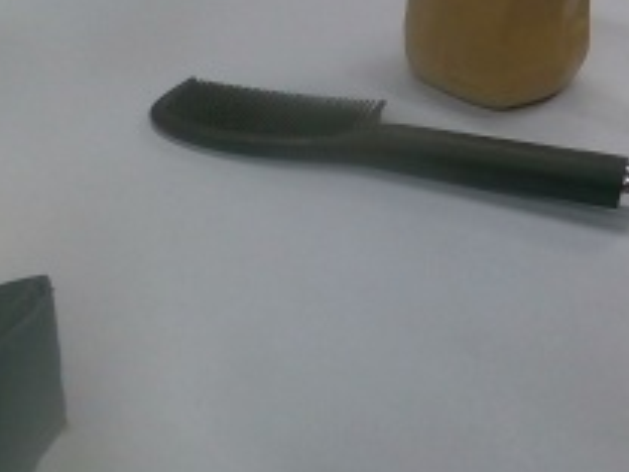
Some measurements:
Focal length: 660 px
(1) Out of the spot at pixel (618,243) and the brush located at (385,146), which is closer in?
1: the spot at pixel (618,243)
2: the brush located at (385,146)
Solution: 1
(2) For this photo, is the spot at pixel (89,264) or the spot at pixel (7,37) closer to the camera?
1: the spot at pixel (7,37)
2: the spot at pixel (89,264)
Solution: 2
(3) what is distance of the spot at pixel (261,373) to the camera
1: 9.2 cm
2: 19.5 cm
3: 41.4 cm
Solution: 2
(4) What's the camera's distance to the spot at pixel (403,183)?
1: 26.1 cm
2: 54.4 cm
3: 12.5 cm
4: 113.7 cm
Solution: 1
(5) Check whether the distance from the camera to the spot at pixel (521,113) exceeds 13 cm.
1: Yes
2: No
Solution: 1
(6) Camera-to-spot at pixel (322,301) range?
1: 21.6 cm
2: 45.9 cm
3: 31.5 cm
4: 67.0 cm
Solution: 1
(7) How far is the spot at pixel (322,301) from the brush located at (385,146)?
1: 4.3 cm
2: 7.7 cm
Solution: 2
